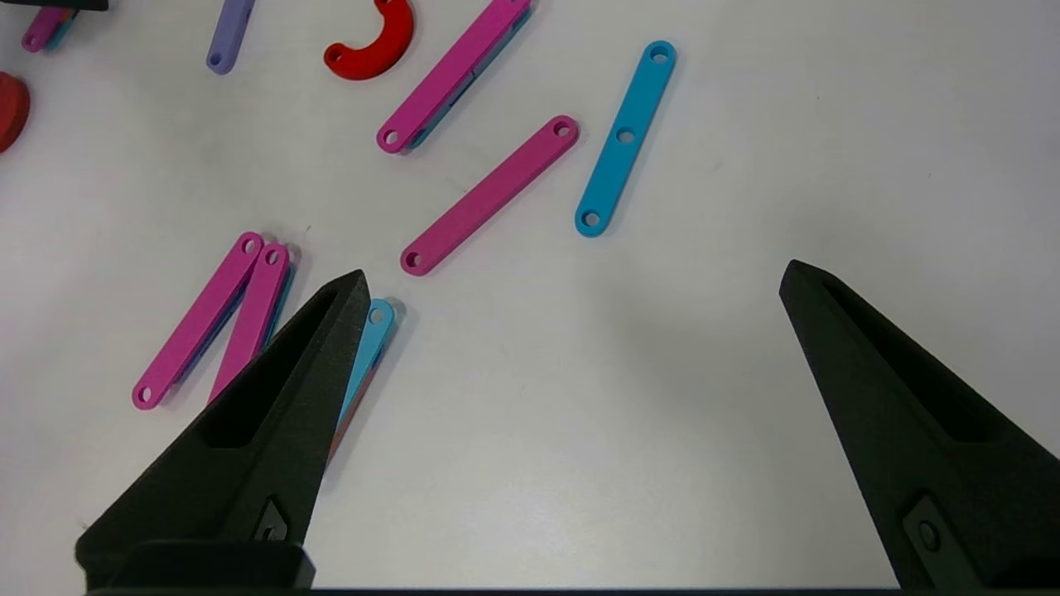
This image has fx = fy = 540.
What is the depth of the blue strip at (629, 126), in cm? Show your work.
Real size ~ 11.8 cm
Edge pixels: (584, 235), (666, 41)
Apparent size = sqrt((666 - 584)**2 + (235 - 41)**2) = 211 px
Distance = focal length * real size / apparent size = 540 * 11.8 / 211 = 30.2 cm
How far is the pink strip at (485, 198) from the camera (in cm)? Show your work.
Real size ~ 12.8 cm
Edge pixels: (405, 270), (574, 121)
Apparent size = sqrt((574 - 405)**2 + (270 - 121)**2) = 225 px
Distance = focal length * real size / apparent size = 540 * 12.8 / 225 = 30.7 cm
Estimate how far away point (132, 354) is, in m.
0.353
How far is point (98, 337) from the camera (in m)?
0.363
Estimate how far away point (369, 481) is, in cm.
29.6
